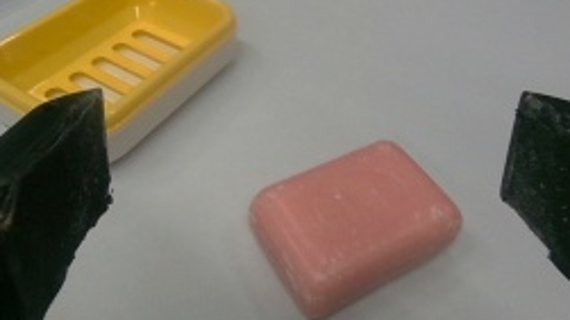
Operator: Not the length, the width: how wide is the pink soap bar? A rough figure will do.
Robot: roughly 5 centimeters
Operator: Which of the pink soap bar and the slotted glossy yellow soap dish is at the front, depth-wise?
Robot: the pink soap bar
